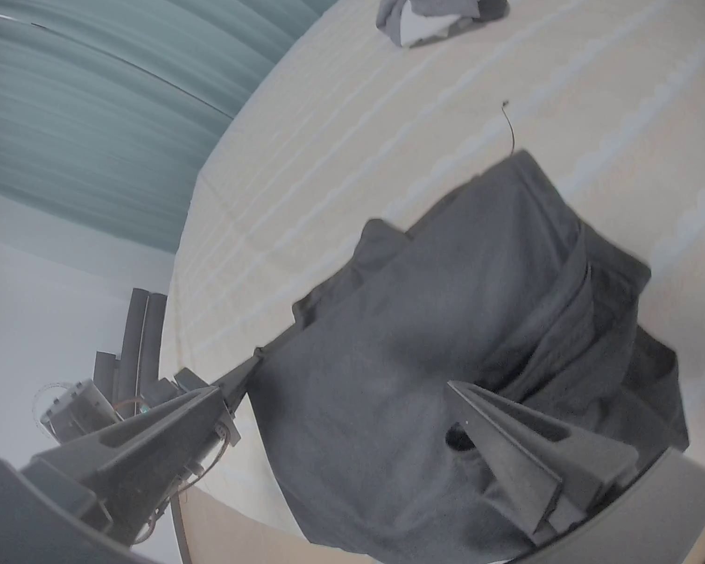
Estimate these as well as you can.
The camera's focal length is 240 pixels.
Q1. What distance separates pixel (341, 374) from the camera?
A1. Roughly 19.2 cm.

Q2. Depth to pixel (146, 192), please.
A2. 140.8 cm.

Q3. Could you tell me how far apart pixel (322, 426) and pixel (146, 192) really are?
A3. 214.6 cm or so.

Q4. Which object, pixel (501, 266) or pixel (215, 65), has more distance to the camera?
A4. That's pixel (215, 65).

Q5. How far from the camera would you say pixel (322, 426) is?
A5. Roughly 19.0 cm.

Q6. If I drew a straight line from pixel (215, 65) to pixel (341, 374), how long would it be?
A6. I get 161.6 cm.

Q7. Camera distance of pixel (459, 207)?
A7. I'd say 16.2 cm.

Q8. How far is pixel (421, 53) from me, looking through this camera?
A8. The camera is 23.9 cm from pixel (421, 53).

